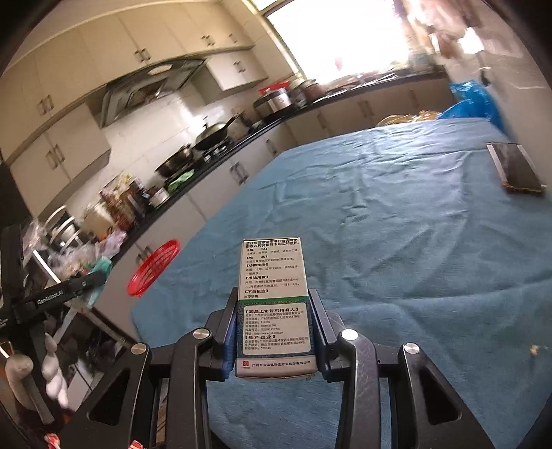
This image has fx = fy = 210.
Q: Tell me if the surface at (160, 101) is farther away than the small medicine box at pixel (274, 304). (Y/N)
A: Y
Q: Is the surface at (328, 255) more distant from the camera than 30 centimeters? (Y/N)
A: N
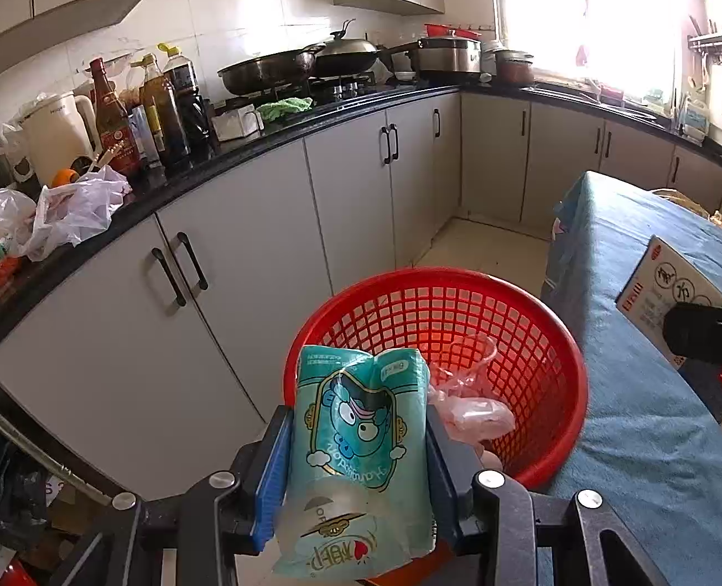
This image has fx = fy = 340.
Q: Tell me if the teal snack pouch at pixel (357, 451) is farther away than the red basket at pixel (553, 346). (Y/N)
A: N
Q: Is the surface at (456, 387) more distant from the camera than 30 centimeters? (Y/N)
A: N
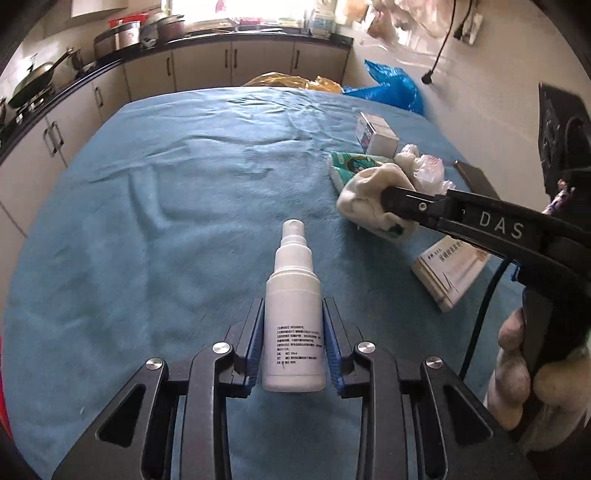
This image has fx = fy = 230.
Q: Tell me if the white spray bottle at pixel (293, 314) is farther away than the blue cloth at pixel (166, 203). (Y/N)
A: N
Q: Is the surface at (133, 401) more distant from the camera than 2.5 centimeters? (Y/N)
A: Y
